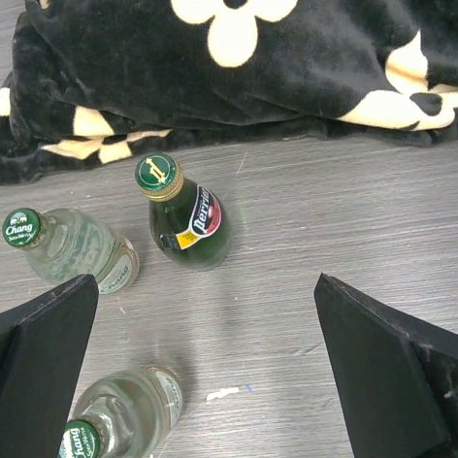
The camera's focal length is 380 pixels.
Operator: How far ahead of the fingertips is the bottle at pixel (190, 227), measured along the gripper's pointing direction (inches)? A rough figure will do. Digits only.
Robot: 4
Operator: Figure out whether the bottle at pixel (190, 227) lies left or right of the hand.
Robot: left
